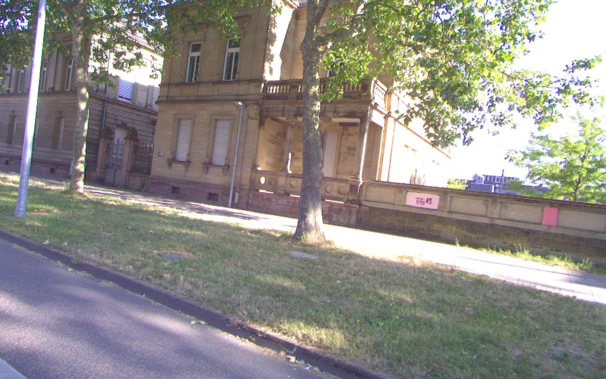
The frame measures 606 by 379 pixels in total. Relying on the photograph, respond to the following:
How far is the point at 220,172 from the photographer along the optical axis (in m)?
18.1

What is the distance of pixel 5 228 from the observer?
24.6ft

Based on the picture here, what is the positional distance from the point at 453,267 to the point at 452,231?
5.27 m

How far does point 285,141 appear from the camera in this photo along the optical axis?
18653mm

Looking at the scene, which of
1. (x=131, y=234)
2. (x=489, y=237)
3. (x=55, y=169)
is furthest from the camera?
(x=55, y=169)

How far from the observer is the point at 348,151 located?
1679 cm

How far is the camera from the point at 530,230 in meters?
11.6

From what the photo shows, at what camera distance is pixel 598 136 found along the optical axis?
17515 mm

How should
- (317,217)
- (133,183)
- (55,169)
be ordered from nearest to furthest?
(317,217) < (133,183) < (55,169)

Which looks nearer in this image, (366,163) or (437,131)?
(437,131)

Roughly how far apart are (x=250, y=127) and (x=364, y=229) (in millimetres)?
6844

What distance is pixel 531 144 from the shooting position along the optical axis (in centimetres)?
1928

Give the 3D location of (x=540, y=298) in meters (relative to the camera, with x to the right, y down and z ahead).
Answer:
(3.93, 1.73, 6.35)

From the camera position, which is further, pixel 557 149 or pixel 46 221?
pixel 557 149

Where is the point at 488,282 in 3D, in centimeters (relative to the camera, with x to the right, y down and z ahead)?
(337, 162, 700)

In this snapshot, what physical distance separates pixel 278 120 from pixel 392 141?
17.6ft

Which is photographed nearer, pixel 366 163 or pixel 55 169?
pixel 366 163

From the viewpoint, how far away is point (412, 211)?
13.5 metres

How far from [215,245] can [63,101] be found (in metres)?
23.8

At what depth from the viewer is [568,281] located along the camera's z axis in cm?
806

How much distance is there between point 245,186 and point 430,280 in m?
11.6

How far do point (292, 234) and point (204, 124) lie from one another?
1121 cm

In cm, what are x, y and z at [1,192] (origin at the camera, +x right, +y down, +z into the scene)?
(-983, 11, 1271)
